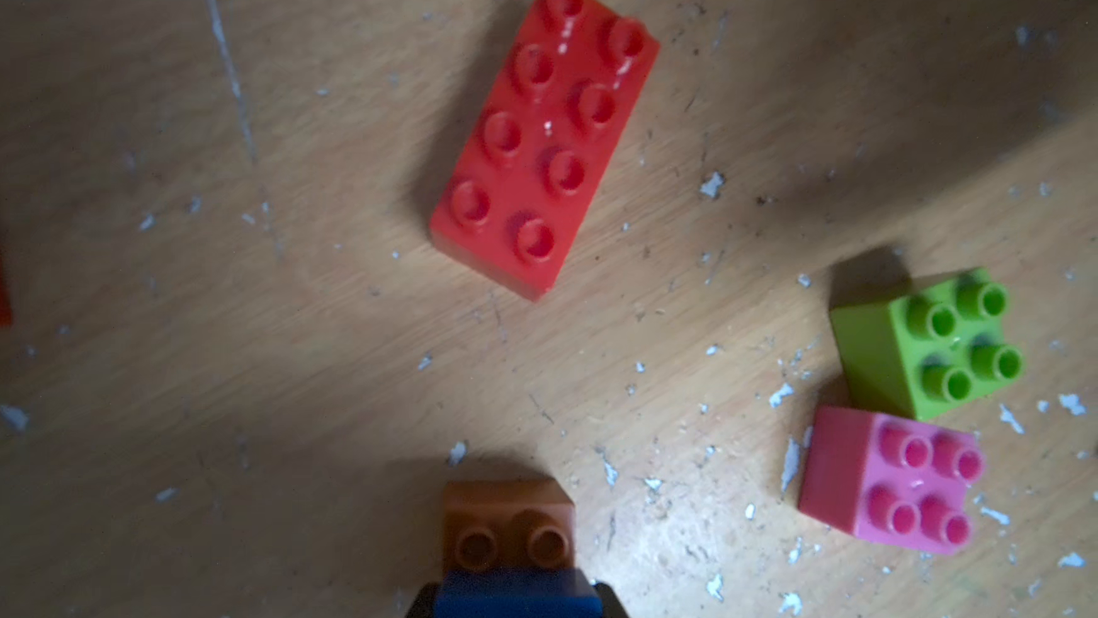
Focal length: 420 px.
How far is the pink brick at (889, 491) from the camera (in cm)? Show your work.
Physical size ≈ 3.2 cm
Endpoints: (879, 543), (904, 419)
Apparent size = sqrt((904 - 879)^2 + (543 - 419)^2) = 126 px
Depth = focal length * physical size / apparent size = 420 * 3.2 / 126 = 10.7 cm
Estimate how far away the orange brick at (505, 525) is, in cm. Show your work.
Physical size ≈ 2.9 cm
Endpoints: (443, 527), (573, 523)
Apparent size = sqrt((573 - 443)^2 + (527 - 523)^2) = 130 px
Depth = focal length * physical size / apparent size = 420 * 2.9 / 130 = 9.4 cm
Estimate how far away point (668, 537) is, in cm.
12.4
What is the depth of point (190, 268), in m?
0.105
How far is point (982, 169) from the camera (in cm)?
13.6
